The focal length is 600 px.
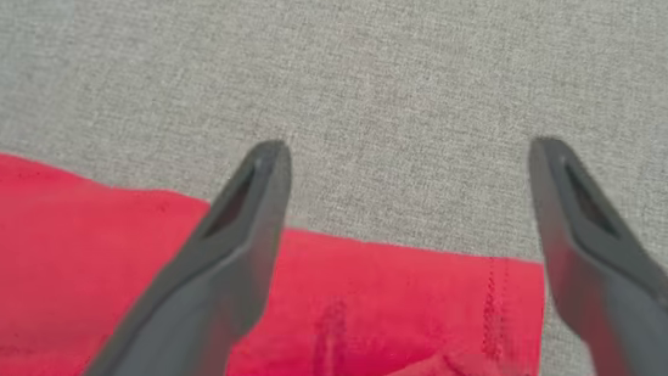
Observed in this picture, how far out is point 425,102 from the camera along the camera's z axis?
234 mm

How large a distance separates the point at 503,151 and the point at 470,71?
3.7 centimetres

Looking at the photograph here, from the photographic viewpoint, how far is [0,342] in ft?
0.651

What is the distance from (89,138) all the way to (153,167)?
0.029 meters

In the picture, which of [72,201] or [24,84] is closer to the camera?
[72,201]

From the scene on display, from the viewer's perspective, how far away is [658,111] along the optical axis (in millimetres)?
229

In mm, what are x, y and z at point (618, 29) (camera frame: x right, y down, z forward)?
(123, -68, 244)

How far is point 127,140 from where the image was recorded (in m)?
0.235

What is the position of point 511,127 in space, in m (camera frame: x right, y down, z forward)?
(0.069, -0.024, 0.229)

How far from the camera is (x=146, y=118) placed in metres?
0.238

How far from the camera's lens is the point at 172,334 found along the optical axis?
7.4 cm

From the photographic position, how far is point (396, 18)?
250mm

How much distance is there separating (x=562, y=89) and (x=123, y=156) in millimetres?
174

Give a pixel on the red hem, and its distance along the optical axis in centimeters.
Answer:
(399, 353), 18.5 centimeters

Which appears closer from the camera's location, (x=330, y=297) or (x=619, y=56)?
(x=330, y=297)

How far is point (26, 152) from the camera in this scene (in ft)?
0.775

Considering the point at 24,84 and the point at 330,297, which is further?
the point at 24,84

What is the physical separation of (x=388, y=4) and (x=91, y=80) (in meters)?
0.127
